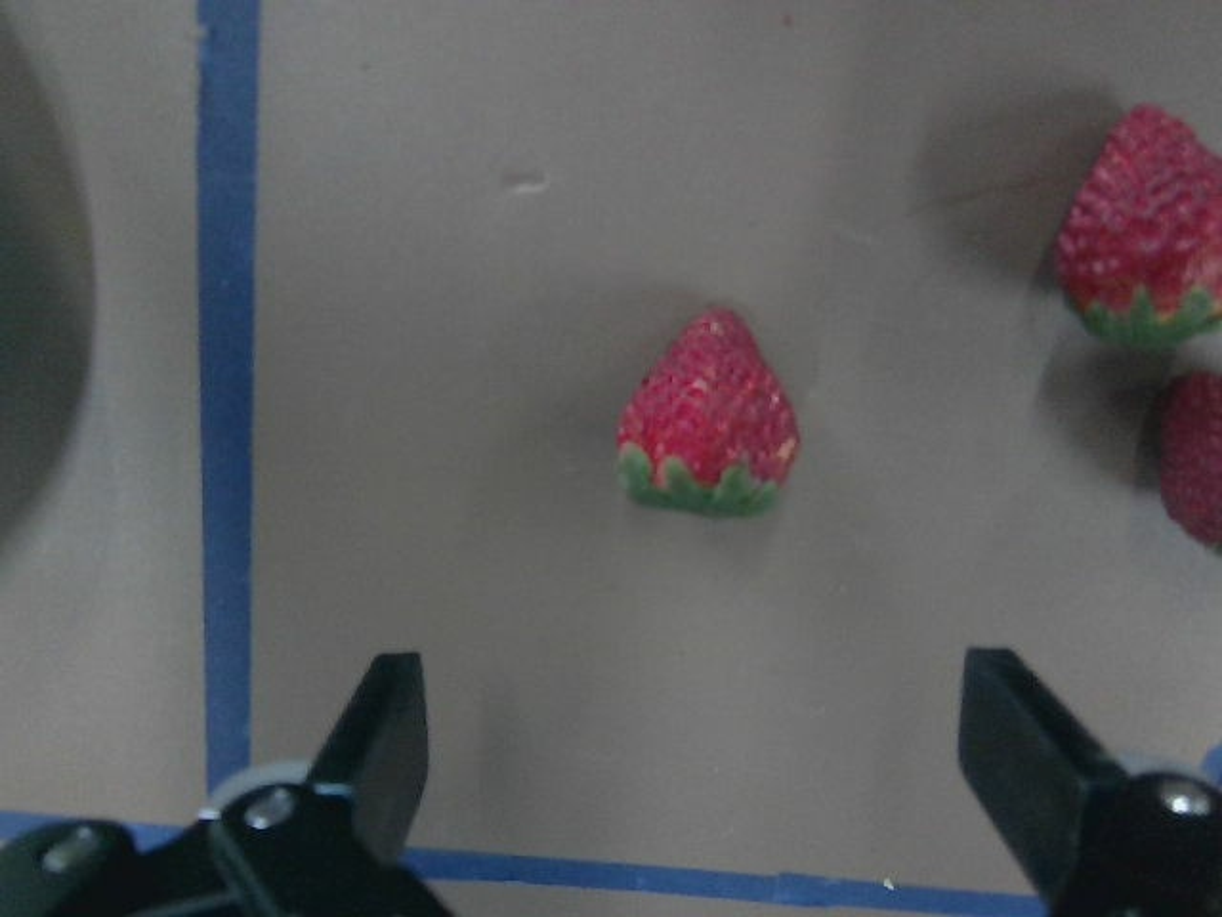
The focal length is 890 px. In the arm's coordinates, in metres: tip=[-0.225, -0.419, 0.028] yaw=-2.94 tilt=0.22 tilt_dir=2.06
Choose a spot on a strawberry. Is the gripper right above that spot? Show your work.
Strawberry: pixel (707, 440)
Spot straight below the gripper: (673, 572)
Error right in the picture ≈ 0.003 m
Error up in the picture ≈ 0.042 m
Picture right, in the arm's axes = (cos(yaw), sin(yaw)) = (cos(-2.94), sin(-2.94)) = (-0.980, -0.200)
Picture up, in the arm's axes = (-sin(yaw), cos(yaw)) = (0.200, -0.980)
Move = error right × picture right + error up × picture up = 0.003 × (-0.980, -0.200) + 0.042 × (0.200, -0.980) = (0.005, -0.042) m
Goal = tip + move = (-0.225, -0.419) + (0.005, -0.042) = (-0.220, -0.461) m
Distance to move = √(0.005² + (-0.042)²) = 0.042 m
Lined up (within 0.02 m)? 0.042 ≥ 0.02, so no
